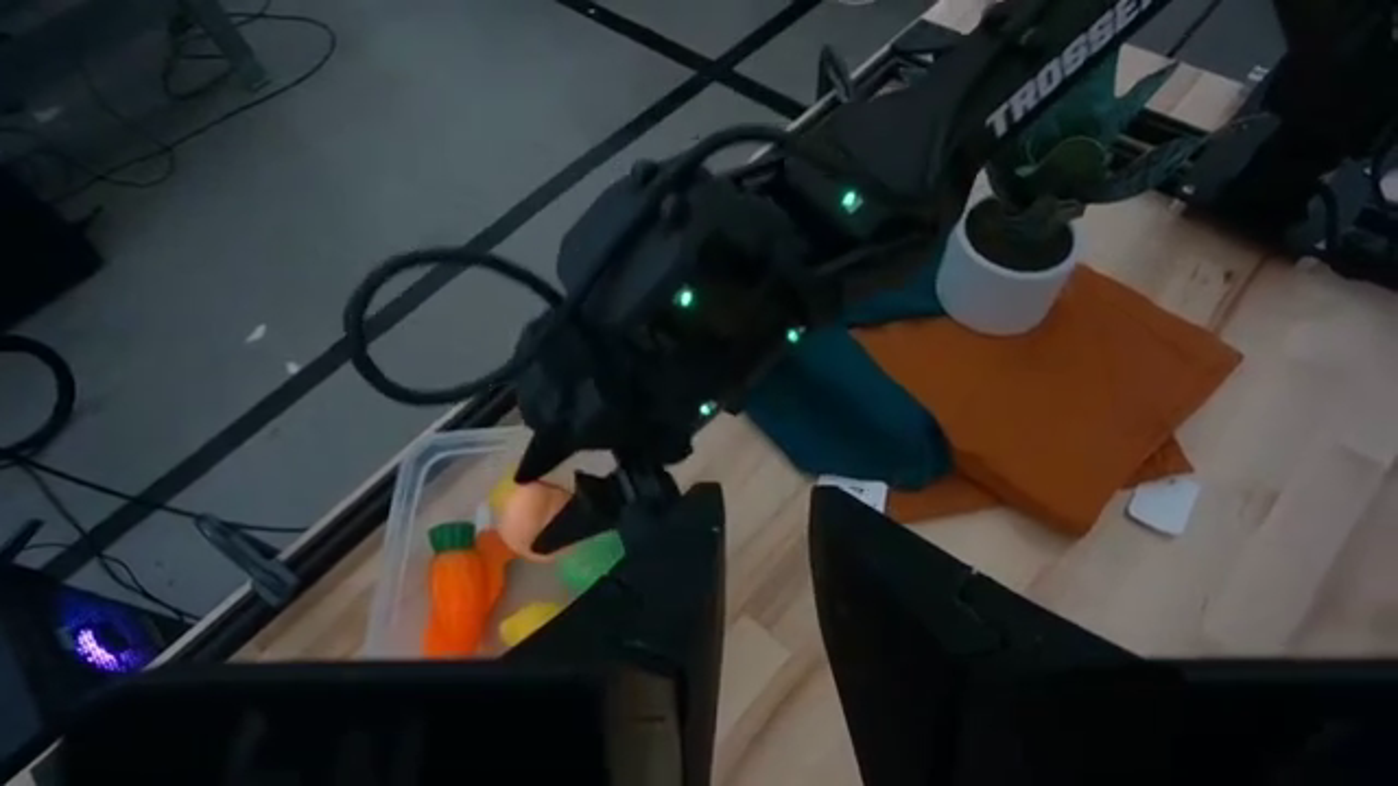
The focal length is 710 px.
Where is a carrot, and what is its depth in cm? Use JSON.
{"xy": [459, 586], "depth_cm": 47.6}
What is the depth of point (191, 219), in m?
2.086
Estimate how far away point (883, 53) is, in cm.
77.4
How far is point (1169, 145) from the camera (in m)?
0.446
